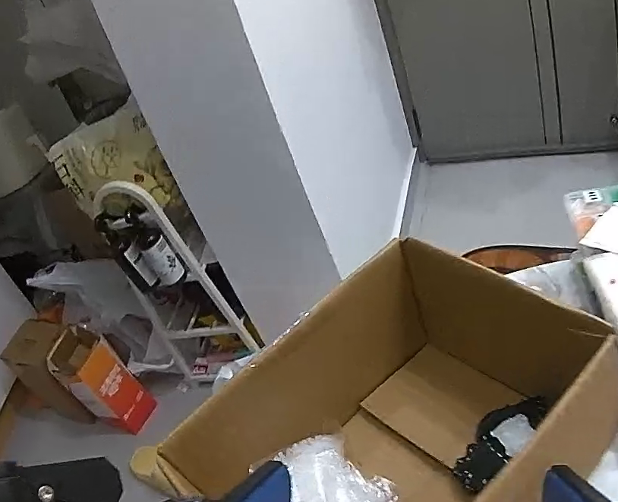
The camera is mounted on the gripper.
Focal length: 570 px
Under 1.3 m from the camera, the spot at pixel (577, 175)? no
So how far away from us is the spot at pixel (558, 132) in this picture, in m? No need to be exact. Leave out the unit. 1.78
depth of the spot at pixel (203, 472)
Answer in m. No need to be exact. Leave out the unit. 0.30
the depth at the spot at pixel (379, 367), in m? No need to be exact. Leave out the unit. 0.38
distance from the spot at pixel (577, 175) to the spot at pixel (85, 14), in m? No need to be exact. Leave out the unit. 1.49
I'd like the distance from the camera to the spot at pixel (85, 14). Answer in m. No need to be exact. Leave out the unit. 0.99
